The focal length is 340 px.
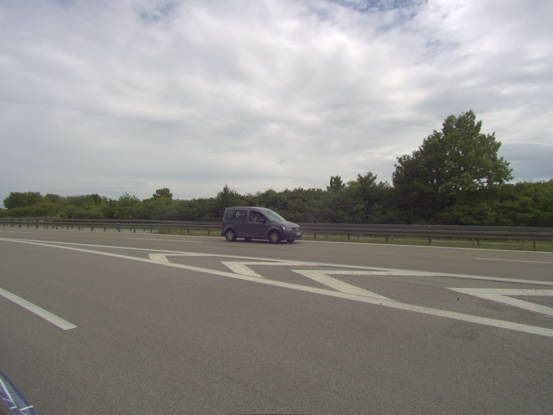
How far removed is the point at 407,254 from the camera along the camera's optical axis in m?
12.2

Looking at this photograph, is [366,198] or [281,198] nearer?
[366,198]

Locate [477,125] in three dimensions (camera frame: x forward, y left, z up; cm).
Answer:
(3426, -1977, 784)

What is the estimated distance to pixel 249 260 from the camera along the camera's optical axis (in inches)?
410

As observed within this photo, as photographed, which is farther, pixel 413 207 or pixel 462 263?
pixel 413 207

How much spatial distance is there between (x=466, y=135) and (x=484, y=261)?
30151mm

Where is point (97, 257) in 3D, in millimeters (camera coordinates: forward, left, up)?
(11519, 6026, -1638)

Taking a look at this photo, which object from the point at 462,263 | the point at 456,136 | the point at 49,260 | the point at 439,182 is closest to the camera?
the point at 462,263

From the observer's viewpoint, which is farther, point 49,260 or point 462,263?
point 49,260

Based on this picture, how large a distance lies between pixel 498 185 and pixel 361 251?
3008 cm

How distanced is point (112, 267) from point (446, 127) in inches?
1395

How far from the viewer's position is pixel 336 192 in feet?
143

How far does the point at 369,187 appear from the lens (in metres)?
40.7

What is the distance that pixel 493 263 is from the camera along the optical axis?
392 inches

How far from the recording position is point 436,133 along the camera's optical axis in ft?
122

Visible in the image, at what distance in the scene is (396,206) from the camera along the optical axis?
36923 millimetres

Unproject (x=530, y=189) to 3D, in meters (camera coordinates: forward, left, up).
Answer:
(31.93, -23.22, 1.59)

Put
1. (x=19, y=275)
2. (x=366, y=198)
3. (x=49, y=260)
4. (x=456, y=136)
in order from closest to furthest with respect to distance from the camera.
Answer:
(x=19, y=275) < (x=49, y=260) < (x=456, y=136) < (x=366, y=198)

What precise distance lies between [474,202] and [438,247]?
22.2 m

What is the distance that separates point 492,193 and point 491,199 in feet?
2.00

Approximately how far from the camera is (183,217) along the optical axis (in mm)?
50209

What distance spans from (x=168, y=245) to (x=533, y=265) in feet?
45.8

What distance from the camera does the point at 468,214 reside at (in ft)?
109
